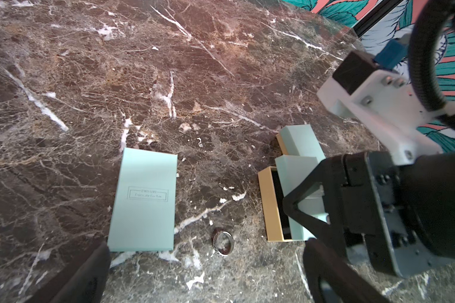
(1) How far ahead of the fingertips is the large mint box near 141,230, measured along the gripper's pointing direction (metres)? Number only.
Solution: 0.050
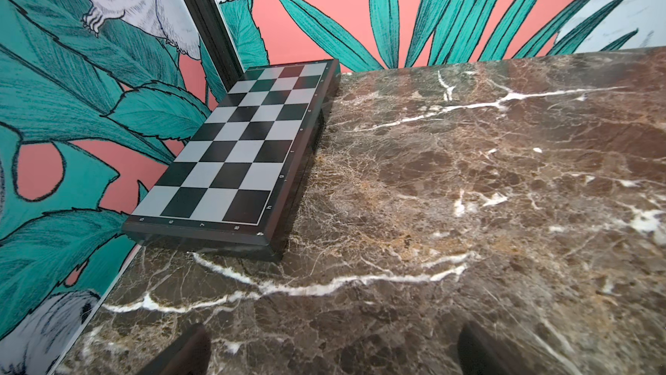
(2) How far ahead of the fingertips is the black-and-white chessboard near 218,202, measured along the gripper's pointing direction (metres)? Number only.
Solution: 0.131
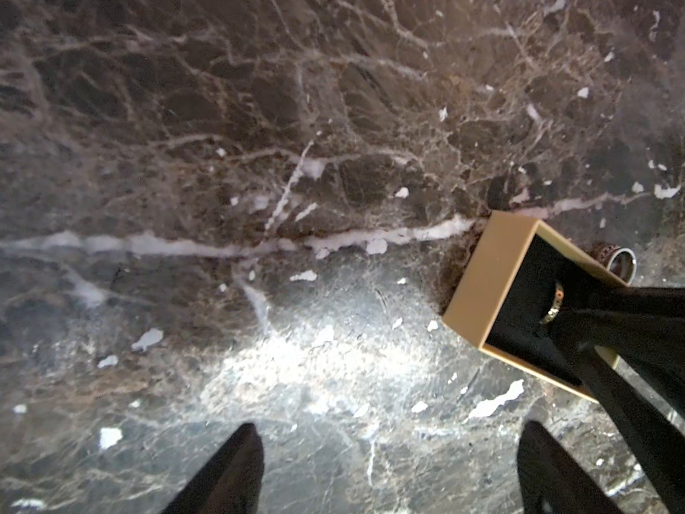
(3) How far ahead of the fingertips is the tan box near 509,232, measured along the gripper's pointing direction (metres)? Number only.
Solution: 0.068
